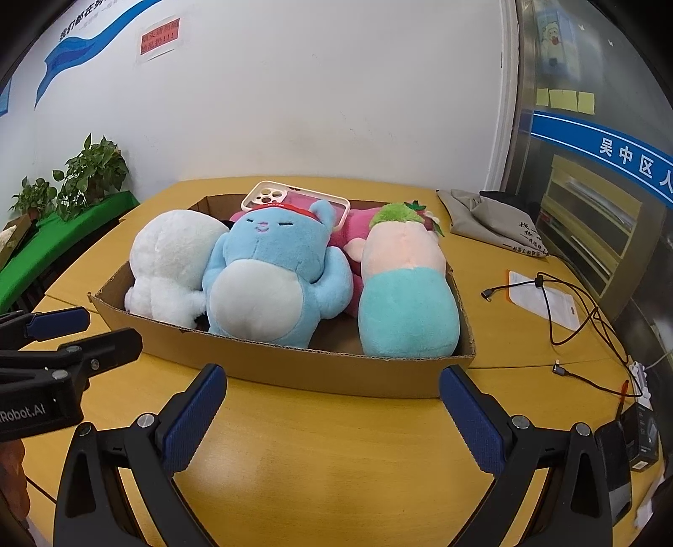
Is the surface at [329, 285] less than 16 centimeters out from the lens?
No.
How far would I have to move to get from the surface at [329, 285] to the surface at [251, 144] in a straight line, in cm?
80.0 centimeters.
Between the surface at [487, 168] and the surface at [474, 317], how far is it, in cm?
75.4 centimeters.
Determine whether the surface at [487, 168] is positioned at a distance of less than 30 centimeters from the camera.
No.
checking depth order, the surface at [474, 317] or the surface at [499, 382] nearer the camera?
The surface at [499, 382].
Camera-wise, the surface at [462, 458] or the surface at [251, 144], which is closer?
The surface at [462, 458].
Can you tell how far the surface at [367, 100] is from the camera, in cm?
68.4 centimeters.
